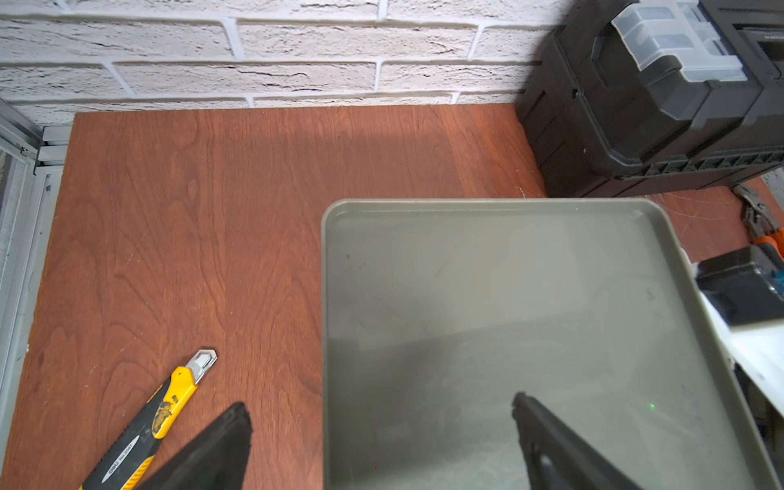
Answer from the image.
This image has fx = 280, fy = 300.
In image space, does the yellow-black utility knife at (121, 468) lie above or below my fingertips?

below

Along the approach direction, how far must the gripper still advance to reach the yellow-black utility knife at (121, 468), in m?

~0.08 m

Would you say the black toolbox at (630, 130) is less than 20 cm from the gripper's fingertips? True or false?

false

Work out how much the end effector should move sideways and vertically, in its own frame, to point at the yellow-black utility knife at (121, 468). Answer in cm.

left 24 cm and down 19 cm

